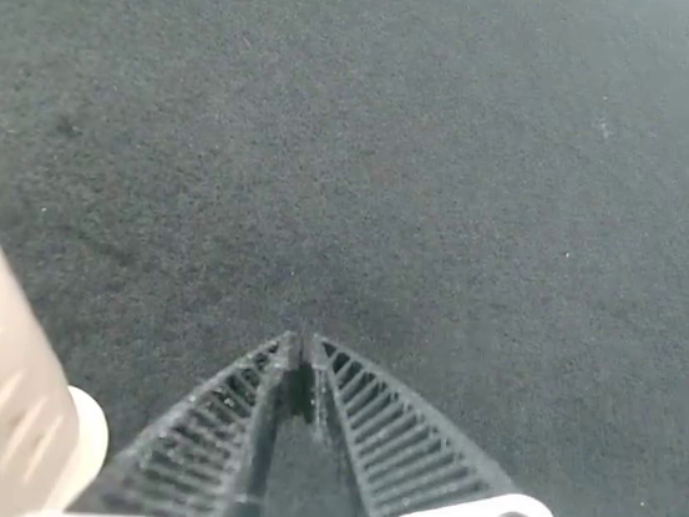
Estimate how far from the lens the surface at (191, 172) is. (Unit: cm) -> 19.8 cm
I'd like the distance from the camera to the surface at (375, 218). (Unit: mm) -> 203 mm
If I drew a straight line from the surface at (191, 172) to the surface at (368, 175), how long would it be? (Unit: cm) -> 6.4 cm
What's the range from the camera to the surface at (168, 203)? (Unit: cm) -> 19.1 cm
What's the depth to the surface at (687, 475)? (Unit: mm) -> 177 mm
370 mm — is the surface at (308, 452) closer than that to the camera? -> yes
